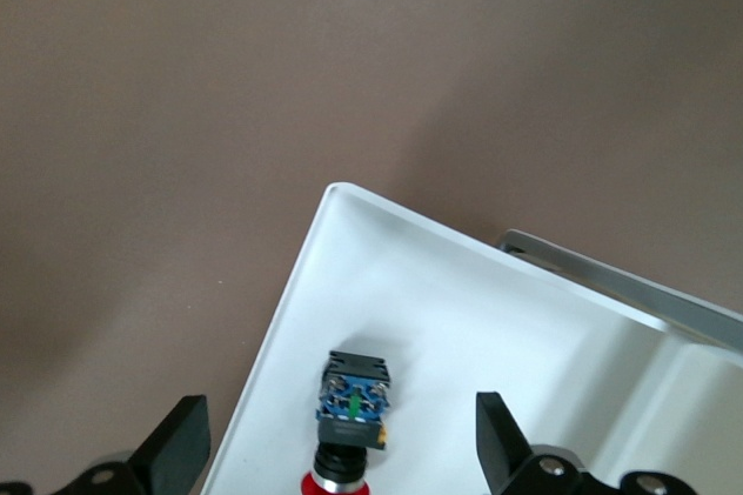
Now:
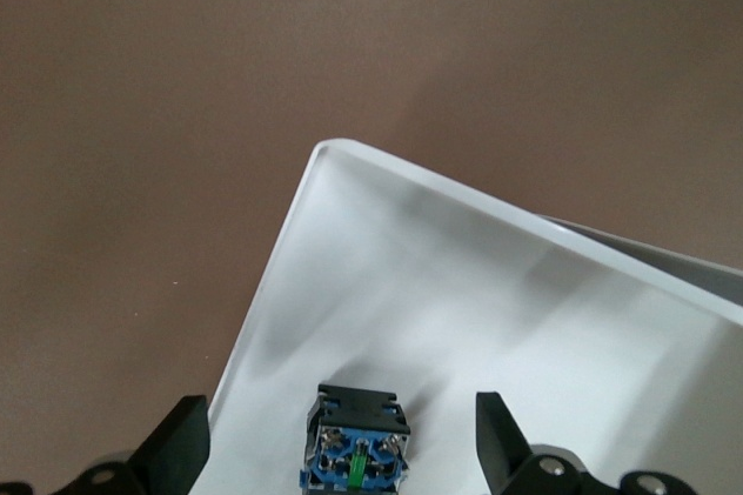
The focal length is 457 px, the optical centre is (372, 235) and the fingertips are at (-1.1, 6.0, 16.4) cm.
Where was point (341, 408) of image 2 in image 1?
[344, 364]
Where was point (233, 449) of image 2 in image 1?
[268, 397]
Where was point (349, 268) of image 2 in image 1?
[355, 274]
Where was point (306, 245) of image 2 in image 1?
[321, 256]
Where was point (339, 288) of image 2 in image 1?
[346, 287]
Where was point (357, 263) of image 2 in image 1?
[362, 270]
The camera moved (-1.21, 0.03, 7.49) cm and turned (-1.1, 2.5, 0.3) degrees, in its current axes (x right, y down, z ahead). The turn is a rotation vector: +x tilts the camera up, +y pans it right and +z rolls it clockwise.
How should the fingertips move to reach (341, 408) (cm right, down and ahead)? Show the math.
Same point in image 1: (344, 364)
Lens distortion: small
Corrected for the turn = (344, 364) rotated by (1.1, -2.5, -0.3) degrees = (325, 355)
Shift in y = 355 − 408 = -53 px
Pixels from centre = 355 − 235 = 120 px
Depth = (focal length × move down − pixels from centre × move ahead) ÷ shift = (457 × 0.03 − 120 × 7.49) ÷ (-53) = (13.71 − 898.8) ÷ (-53) = -885.09 ÷ (-53) = 16.7 cm
Right of the camera = (x − centre x) × depth ÷ focal length = (341 − 372) × 16.7 ÷ 457 = -1.1 cm
Down from the camera = (y − centre y) × depth ÷ focal length = (408 − 235) × 16.7 ÷ 457 = 6.3 cm
From the fingertips = (right, down, depth) − fingertips = (-1.1, 6.3, 16.7) − (-1.1, 6.0, 16.4) = (0.0, 0.3, 0.3) cm
If I closed now, would that point be between the fingertips? yes
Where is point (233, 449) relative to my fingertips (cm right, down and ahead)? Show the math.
Same point in image 1: (268, 397)
Lens distortion: small
Corrected for the turn = (268, 397) rotated by (1.1, -2.5, -0.3) degrees = (248, 389)
Shift in y = 389 − 449 = -60 px
Pixels from centre = 389 − 235 = 154 px
Depth = (focal length × move down − pixels from centre × move ahead) ÷ shift = (457 × 0.03 − 154 × 7.49) ÷ (-60) = (13.71 − 1153.46) ÷ (-60) = -1139.75 ÷ (-60) = 19.0 cm
Right of the camera = (x − centre x) × depth ÷ focal length = (233 − 372) × 19.0 ÷ 457 = -5.8 cm
Down from the camera = (y − centre y) × depth ÷ focal length = (449 − 235) × 19.0 ÷ 457 = 8.9 cm
From the fingertips = (right, down, depth) − fingertips = (-5.8, 8.9, 19.0) − (-1.1, 6.0, 16.4) = (-4.7, 2.9, 2.6) cm
If I closed now, would that point be between the fingertips? no
